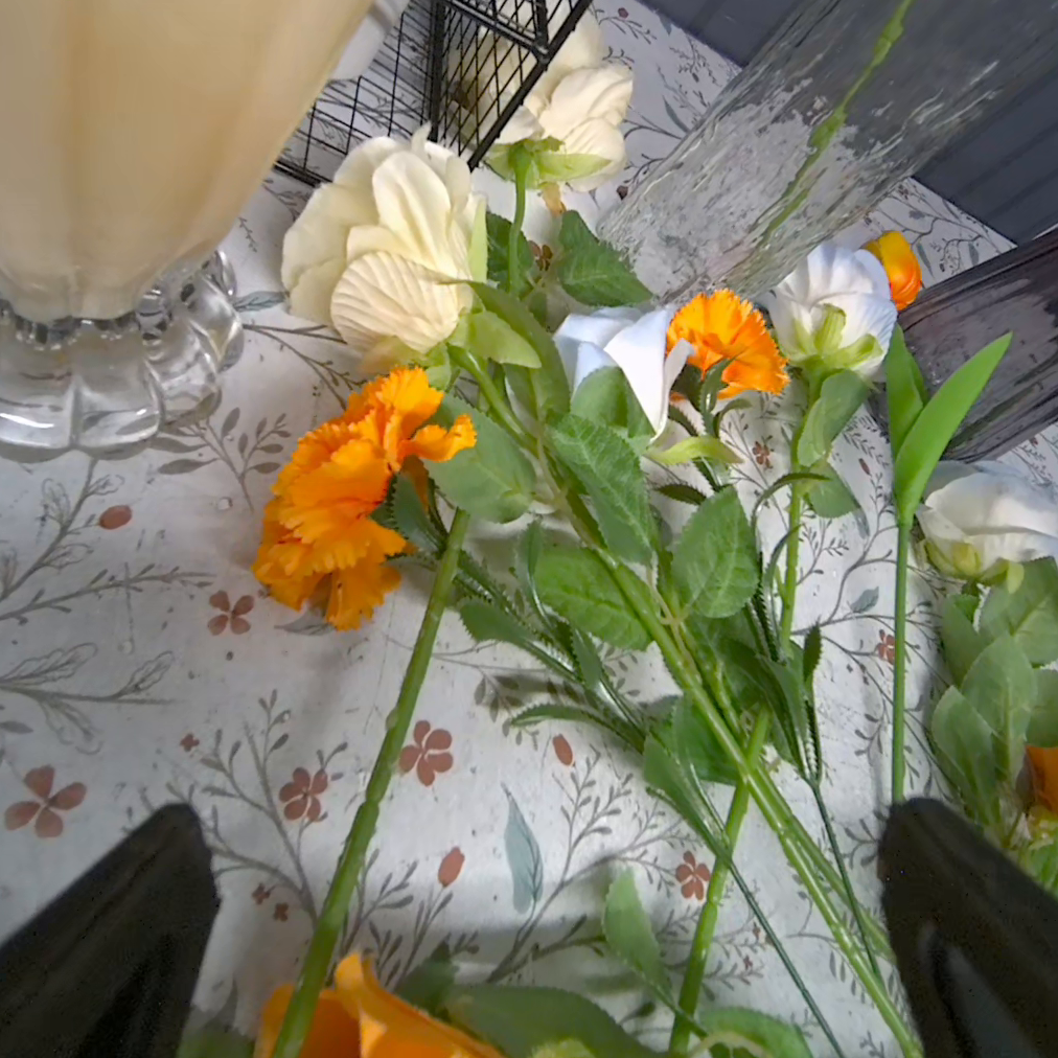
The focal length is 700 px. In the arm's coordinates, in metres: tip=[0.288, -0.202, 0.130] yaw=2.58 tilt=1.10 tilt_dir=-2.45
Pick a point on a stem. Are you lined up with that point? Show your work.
Stem: pixel (343, 889)
Going straight down, the gripper lands at: (339, 857)
Offset right in the image ≈ 0.002 m
Offset up in the image ≈ -0.006 m
Image right, in the arm's axes = (cos(yaw), sin(yaw)) = (cos(2.58), sin(2.58)) = (-0.846, 0.533)
Image up, in the arm's axes = (-sin(yaw), cos(yaw)) = (-0.533, -0.846)
Move = offset right × image right + offset up × image up = 0.002 × (-0.846, 0.533) + (-0.006) × (-0.533, -0.846) = (0.002, 0.006) m
Target = tip + move = (0.288, -0.202) + (0.002, 0.006) = (0.290, -0.196) m
Distance to move = √(0.002² + 0.006²) = 0.006 m
Lined up (within 0.02 m)? 0.006 < 0.02, so yes
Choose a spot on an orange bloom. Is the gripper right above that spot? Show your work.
Orange bloom: pixel (719, 322)
Going straight down, the gripper lands at: (339, 857)
Offset right in the image ≈ 0.130 m
Offset up in the image ≈ 0.186 m
Image right, in the arm's axes = (cos(yaw), sin(yaw)) = (cos(2.58), sin(2.58)) = (-0.846, 0.533)
Image up, in the arm's axes = (-sin(yaw), cos(yaw)) = (-0.533, -0.846)
Move = offset right × image right + offset up × image up = 0.130 × (-0.846, 0.533) + 0.186 × (-0.533, -0.846) = (-0.209, -0.088) m
Target = tip + move = (0.288, -0.202) + (-0.209, -0.088) = (0.079, -0.290) m
Distance to move = √((-0.209)² + (-0.088)²) = 0.227 m
Lined up (within 0.02 m)? 0.227 ≥ 0.02, so no
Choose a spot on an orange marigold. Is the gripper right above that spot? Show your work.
Orange marigold: pixel (328, 545)
Going straight down, the gripper lands at: (339, 857)
Offset right in the image ≈ -0.016 m
Offset up in the image ≈ 0.063 m
Image right, in the arm's axes = (cos(yaw), sin(yaw)) = (cos(2.58), sin(2.58)) = (-0.846, 0.533)
Image up, in the arm's axes = (-sin(yaw), cos(yaw)) = (-0.533, -0.846)
Move = offset right × image right + offset up × image up = -0.016 × (-0.846, 0.533) + 0.063 × (-0.533, -0.846) = (-0.020, -0.062) m
Target = tip + move = (0.288, -0.202) + (-0.020, -0.062) = (0.268, -0.264) m
Distance to move = √((-0.020)² + (-0.062)²) = 0.065 m
Lined up (within 0.02 m)? 0.065 ≥ 0.02, so no
